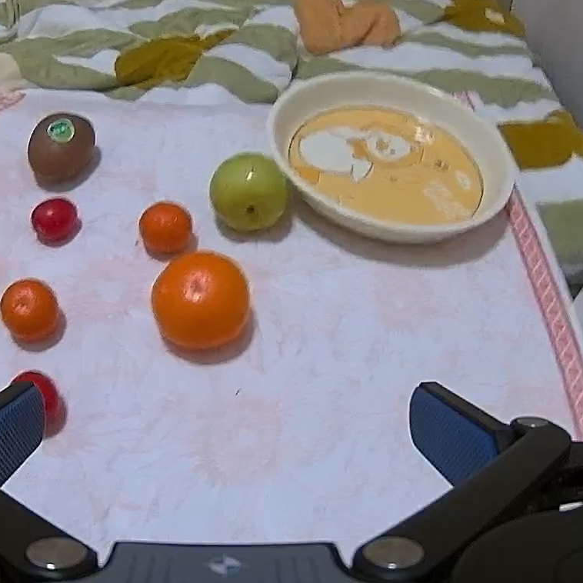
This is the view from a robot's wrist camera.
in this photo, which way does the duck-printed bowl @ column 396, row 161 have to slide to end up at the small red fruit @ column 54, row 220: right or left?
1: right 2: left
2
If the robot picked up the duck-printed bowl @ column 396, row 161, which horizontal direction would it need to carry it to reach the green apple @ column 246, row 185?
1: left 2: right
1
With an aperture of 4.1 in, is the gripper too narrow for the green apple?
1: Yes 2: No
2
